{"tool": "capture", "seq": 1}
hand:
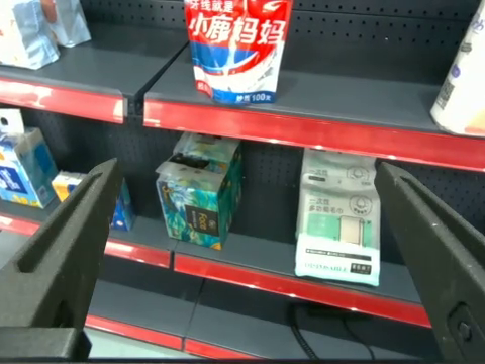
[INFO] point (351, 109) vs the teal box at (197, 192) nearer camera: point (351, 109)
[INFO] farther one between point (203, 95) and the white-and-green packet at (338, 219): white-and-green packet at (338, 219)
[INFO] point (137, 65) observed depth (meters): 0.54
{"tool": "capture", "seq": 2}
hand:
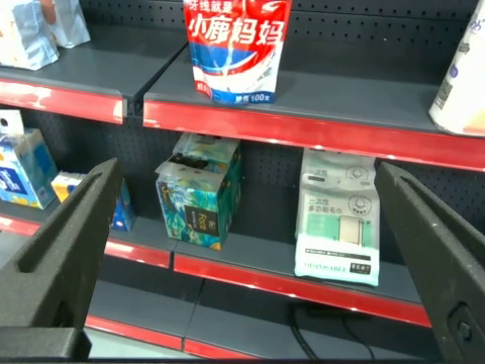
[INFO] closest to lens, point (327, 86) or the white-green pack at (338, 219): point (327, 86)
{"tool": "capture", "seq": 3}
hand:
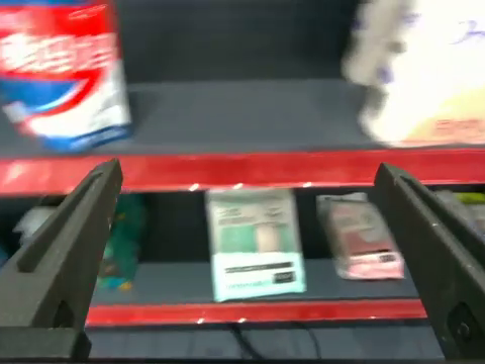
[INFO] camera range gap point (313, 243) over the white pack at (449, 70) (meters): 0.43
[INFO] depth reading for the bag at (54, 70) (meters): 0.29
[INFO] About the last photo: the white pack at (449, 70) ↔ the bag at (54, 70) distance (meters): 0.35
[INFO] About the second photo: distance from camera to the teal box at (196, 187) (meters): 0.62
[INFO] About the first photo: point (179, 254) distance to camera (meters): 0.71
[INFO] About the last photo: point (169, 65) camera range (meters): 0.46
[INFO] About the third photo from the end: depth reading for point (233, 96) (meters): 0.46
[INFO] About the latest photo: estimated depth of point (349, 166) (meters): 0.36
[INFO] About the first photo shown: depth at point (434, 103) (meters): 0.49
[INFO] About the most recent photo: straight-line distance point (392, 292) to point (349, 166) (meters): 0.42
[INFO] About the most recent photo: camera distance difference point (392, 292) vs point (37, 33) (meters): 0.38
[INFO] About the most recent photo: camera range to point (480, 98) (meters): 0.32
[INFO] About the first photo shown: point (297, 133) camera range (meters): 0.46
